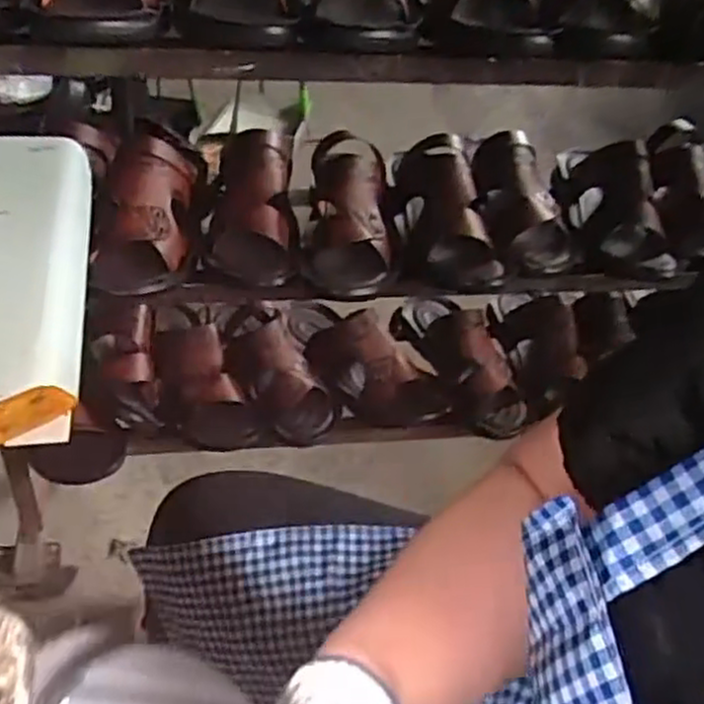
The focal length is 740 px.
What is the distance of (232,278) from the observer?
842 mm

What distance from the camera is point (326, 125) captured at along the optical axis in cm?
234.5

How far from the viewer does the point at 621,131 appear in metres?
2.531

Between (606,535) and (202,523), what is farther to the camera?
(202,523)

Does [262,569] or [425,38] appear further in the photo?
[425,38]

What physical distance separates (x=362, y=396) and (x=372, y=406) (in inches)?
0.80

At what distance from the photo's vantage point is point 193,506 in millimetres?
657

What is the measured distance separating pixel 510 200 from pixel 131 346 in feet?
1.818

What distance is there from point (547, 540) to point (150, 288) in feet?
1.916

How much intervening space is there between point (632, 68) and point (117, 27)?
498 millimetres

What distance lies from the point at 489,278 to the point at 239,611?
18.04 inches

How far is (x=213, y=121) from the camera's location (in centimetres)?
221.0

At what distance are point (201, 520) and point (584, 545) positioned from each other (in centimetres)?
44.5

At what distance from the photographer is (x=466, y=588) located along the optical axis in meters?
0.360

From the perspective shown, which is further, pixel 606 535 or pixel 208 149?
pixel 208 149

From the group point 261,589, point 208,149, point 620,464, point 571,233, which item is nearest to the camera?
point 620,464

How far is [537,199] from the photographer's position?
3.005 ft

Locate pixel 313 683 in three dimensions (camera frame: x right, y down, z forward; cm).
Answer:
(-1.5, 12.8, 29.6)

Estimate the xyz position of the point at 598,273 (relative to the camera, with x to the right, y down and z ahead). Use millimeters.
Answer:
(309, -100, 938)

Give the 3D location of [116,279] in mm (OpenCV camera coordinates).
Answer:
(-249, -76, 770)

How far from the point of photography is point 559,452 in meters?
0.392

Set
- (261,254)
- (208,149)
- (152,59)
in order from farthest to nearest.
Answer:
1. (208,149)
2. (261,254)
3. (152,59)

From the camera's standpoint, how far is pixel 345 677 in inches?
11.71
